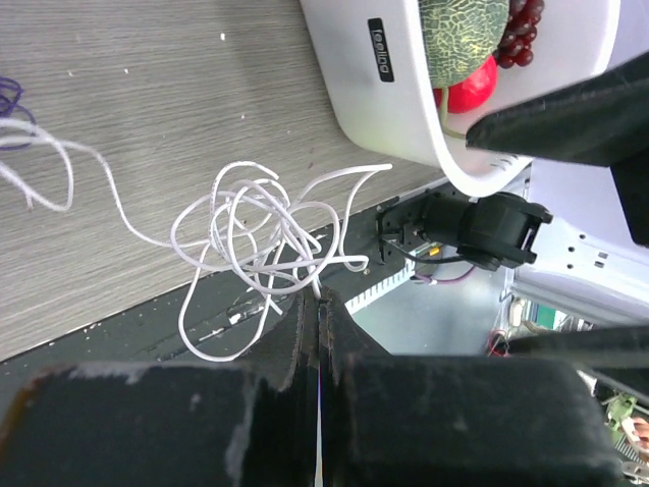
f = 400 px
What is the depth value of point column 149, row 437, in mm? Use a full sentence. Along the camera's viewing axis, point column 149, row 437 is 30 millimetres out.
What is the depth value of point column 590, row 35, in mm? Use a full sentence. Along the camera's viewing axis, point column 590, row 35 is 445 millimetres out.
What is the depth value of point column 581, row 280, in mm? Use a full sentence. Along the camera's viewing axis, point column 581, row 280 is 421 millimetres out.
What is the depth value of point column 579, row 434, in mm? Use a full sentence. Along the camera's viewing axis, point column 579, row 434 is 30 millimetres out.
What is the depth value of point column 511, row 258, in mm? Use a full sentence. Along the camera's viewing axis, point column 511, row 258 is 428 millimetres out.
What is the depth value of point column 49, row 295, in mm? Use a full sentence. Along the camera's viewing axis, point column 49, row 295 is 282 millimetres out.
